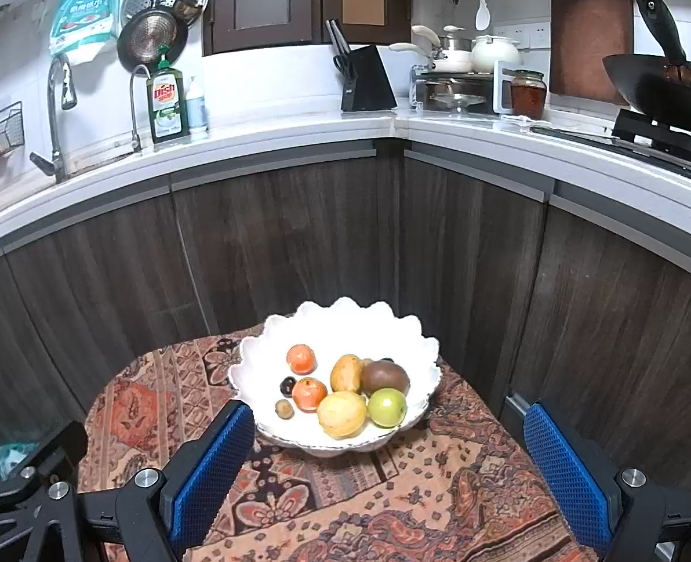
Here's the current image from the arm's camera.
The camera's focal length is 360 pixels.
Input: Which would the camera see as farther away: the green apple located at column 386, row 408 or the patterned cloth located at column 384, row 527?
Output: Probably the green apple.
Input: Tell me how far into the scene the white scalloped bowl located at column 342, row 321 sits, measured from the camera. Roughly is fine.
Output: Maybe 23 inches.
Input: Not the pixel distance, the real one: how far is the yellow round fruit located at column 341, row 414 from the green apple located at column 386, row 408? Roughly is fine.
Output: That's roughly 2 inches.
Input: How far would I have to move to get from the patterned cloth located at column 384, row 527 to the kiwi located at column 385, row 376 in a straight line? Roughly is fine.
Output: I get 8 inches.
